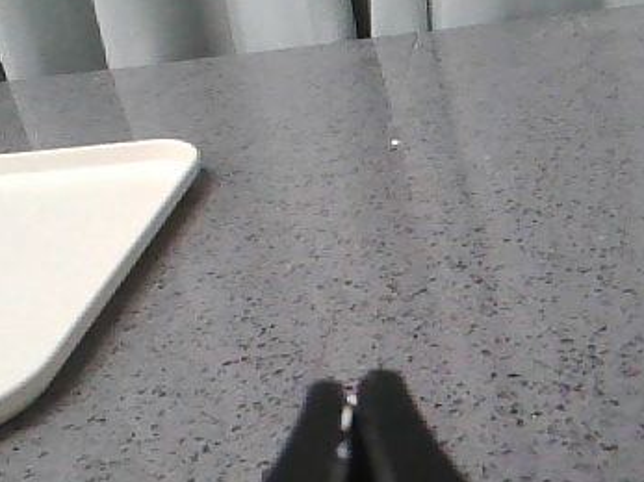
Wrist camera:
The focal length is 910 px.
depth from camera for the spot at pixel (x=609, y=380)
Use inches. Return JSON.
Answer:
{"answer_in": 10.1}
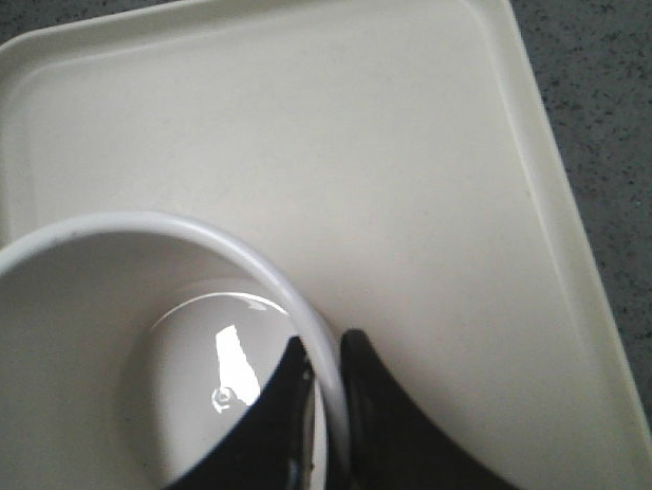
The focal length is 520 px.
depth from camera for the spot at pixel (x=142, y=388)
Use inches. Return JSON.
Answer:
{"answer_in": 6.8}
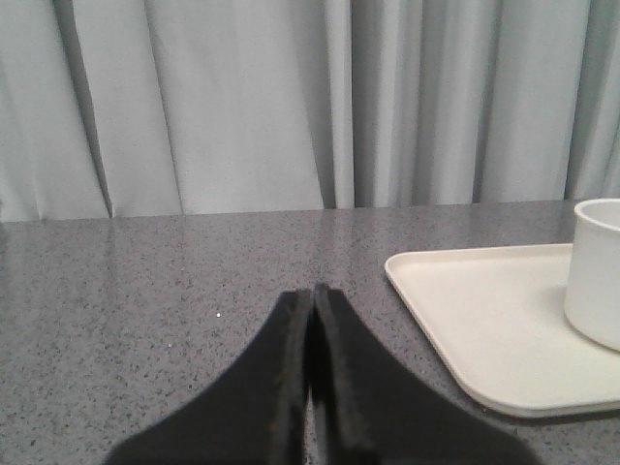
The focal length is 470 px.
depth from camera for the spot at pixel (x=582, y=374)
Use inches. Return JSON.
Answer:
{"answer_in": 11.7}
